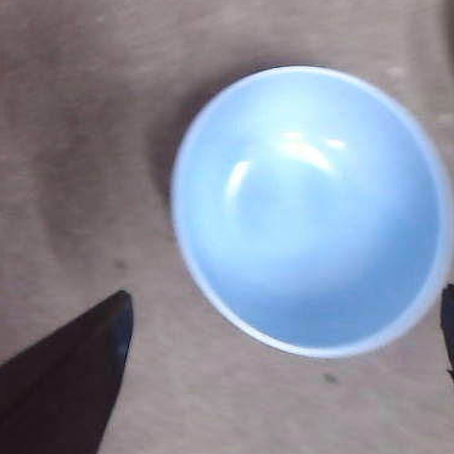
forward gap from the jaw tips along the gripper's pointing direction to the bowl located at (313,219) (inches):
6.7
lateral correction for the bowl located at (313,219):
right
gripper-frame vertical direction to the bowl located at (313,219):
down
